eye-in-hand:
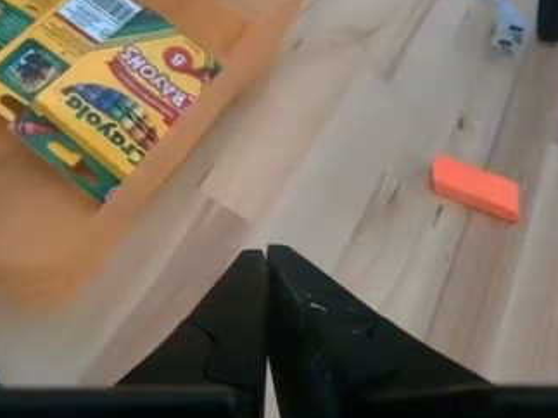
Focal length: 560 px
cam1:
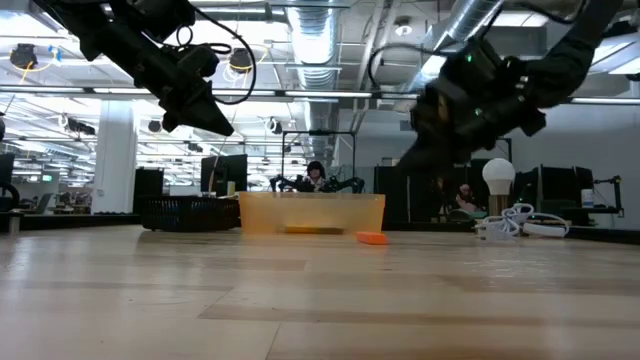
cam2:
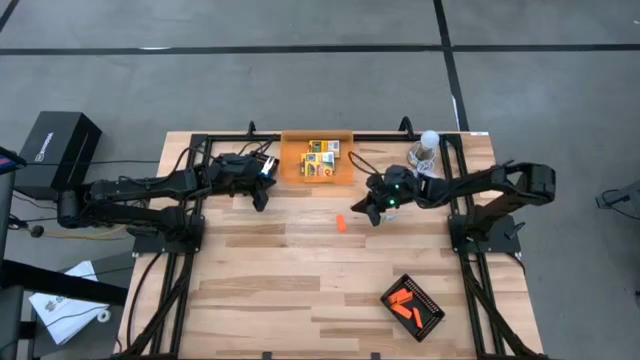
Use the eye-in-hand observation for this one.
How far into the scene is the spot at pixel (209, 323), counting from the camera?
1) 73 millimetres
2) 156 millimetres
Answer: 1) 73 millimetres
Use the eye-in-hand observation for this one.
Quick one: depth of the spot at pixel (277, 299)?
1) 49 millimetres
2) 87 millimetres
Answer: 2) 87 millimetres
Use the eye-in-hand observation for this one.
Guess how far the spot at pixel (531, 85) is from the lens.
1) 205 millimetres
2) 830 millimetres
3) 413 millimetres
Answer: 3) 413 millimetres
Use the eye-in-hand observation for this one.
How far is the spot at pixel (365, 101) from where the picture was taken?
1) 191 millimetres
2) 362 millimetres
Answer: 2) 362 millimetres
